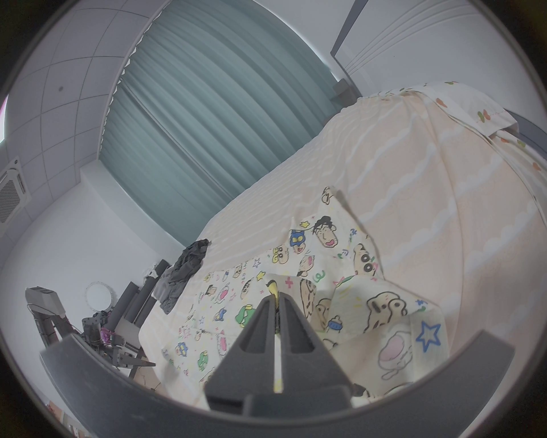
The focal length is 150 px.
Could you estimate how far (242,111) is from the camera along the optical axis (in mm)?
1245

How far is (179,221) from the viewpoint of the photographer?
7.125 ft

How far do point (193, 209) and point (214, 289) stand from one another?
1886 millimetres

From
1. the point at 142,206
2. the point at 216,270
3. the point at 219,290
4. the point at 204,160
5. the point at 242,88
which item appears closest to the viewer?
the point at 219,290

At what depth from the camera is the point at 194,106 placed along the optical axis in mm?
1211

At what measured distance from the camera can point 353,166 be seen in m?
0.27

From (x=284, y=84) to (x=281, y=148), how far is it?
0.62m

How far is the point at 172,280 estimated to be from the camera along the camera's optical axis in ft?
2.11

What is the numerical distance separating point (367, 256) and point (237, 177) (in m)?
1.68

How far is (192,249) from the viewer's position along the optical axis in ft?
2.54

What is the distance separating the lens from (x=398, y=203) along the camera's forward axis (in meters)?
0.16

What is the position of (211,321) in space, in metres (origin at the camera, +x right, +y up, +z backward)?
(-0.156, -0.259, -0.312)

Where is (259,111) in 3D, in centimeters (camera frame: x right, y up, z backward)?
(-12.3, 103.3, -123.9)

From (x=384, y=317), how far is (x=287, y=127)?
156.0cm

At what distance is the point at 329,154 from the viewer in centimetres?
44.2

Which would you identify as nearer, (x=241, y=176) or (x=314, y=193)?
(x=314, y=193)

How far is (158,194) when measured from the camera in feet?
6.20

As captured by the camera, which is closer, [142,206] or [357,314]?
[357,314]

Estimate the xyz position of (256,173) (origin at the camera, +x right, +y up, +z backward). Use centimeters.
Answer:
(-18.1, 50.6, -162.0)

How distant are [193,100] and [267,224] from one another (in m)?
1.64

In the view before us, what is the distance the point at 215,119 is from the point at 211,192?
890 millimetres

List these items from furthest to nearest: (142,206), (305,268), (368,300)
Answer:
1. (142,206)
2. (305,268)
3. (368,300)

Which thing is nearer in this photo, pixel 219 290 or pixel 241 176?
pixel 219 290
